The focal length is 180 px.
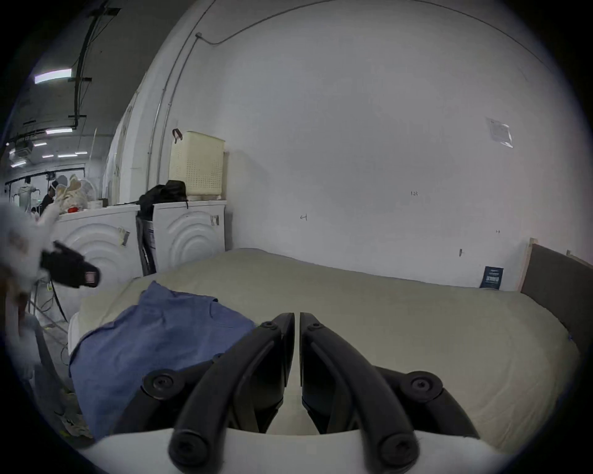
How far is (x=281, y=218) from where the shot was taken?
45.61 inches

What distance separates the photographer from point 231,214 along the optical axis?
135.2cm

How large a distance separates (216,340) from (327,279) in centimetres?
57.6

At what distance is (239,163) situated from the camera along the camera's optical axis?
4.083ft

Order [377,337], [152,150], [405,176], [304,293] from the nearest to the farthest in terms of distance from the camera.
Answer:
1. [377,337]
2. [304,293]
3. [405,176]
4. [152,150]

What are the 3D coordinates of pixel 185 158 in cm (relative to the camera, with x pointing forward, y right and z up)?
(91.9, -72.7, 51.7)

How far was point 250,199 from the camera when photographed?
48.99 inches

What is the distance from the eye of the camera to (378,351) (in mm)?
349

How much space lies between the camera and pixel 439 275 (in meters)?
0.76

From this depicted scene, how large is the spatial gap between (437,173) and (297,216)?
2.867 feet

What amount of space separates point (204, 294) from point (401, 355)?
656 mm

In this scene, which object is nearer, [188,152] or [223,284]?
[223,284]

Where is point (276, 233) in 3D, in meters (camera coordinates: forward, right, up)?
(1.192, -0.137, 0.027)

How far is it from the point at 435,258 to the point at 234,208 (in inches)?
56.20

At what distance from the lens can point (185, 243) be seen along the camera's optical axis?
3.071ft

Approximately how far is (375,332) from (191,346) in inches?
19.33

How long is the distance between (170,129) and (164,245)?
1398 mm

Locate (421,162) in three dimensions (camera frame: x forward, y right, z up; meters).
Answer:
(0.734, 0.672, 0.404)

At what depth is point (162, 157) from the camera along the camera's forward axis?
4.273ft

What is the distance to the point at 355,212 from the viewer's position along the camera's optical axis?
0.94 m

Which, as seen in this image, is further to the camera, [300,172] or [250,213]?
[250,213]

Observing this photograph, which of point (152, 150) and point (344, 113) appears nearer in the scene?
point (344, 113)

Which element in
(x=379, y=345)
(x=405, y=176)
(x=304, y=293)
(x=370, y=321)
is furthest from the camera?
(x=405, y=176)
